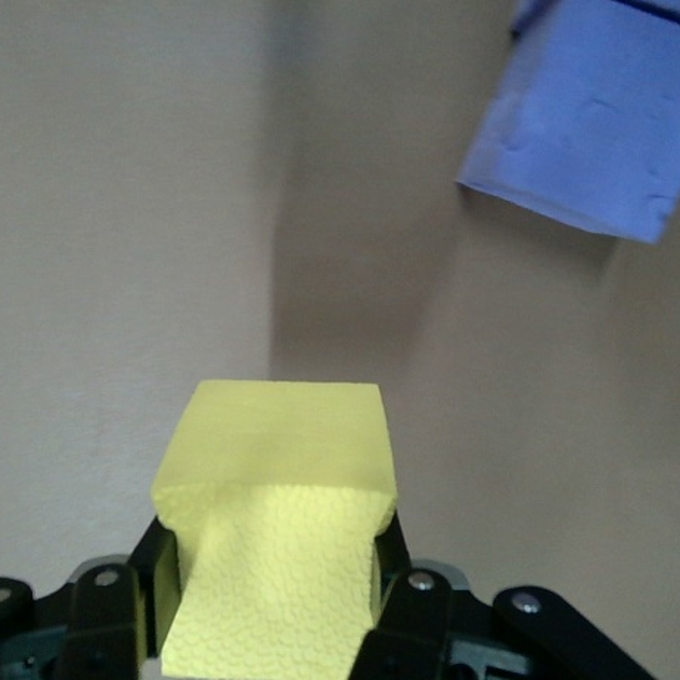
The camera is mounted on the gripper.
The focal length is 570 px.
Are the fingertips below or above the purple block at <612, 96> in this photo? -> below
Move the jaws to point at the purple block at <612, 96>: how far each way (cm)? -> 10.4cm right / 13.4cm up
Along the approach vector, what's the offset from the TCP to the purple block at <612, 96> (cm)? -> 2.5cm
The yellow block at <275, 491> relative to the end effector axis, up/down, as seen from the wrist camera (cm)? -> 2.7cm up
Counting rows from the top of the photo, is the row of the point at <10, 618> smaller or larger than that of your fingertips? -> larger
